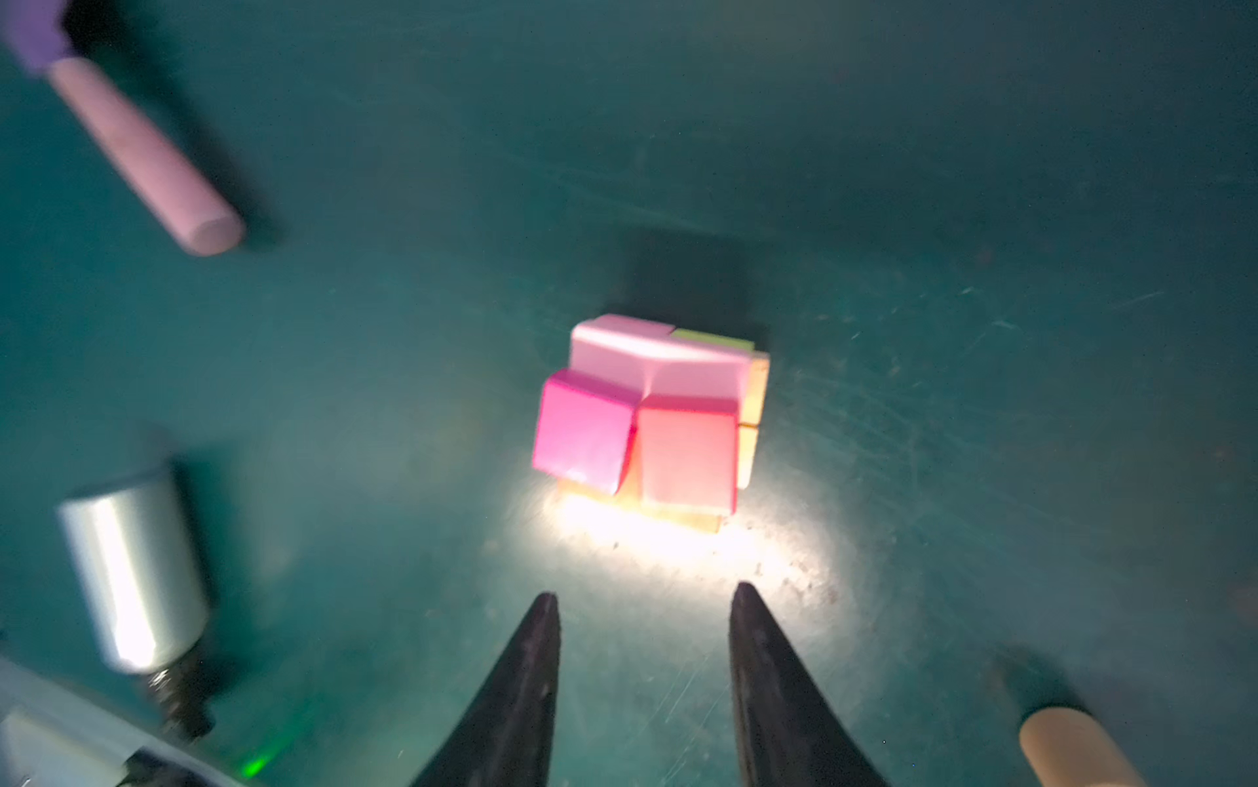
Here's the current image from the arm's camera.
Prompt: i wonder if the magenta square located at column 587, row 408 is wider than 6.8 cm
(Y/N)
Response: N.

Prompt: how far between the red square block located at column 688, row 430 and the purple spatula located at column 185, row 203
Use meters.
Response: 0.27 m.

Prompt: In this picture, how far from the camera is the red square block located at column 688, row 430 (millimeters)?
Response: 133 mm.

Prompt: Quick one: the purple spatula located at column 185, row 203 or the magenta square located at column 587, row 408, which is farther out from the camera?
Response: The purple spatula.

